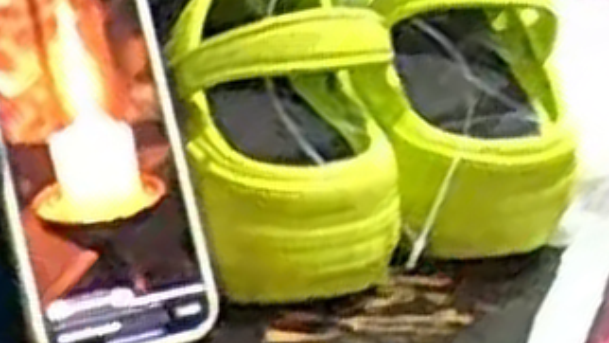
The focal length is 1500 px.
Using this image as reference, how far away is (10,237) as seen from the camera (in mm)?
571

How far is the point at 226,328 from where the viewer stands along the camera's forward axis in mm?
621

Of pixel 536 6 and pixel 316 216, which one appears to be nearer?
pixel 316 216

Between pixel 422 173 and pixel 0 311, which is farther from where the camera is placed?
pixel 422 173

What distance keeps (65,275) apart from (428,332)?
162 mm

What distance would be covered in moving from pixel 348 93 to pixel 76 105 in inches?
5.28

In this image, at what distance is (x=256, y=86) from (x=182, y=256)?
89 millimetres

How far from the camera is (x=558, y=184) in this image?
0.679m

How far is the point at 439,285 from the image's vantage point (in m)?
0.674

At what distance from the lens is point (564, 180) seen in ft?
2.234

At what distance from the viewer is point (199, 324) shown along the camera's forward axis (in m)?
0.607

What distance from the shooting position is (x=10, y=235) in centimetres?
57.1

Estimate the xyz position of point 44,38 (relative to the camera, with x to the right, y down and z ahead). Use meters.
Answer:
(-0.105, -0.053, 0.601)

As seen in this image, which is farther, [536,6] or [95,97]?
[536,6]

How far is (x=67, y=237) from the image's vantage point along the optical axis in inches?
23.02

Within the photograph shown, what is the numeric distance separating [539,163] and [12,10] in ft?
0.785

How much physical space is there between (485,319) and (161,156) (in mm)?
164

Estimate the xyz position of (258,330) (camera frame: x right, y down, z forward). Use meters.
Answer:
(-0.019, 0.066, 0.623)

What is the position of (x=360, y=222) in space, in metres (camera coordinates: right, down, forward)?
(0.023, 0.021, 0.626)

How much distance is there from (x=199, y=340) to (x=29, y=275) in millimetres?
75

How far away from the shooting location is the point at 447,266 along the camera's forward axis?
684mm
